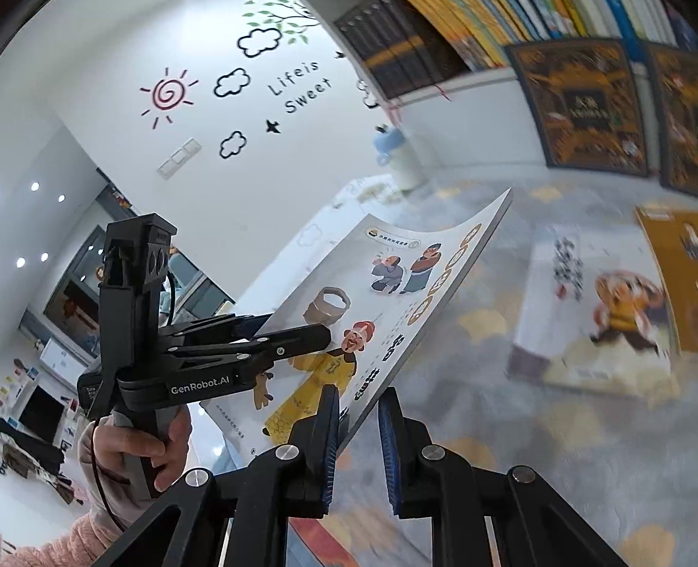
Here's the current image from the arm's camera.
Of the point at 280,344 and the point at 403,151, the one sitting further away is the point at 403,151.
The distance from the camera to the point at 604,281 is 22 centimetres.
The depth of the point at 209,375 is 13 centimetres.
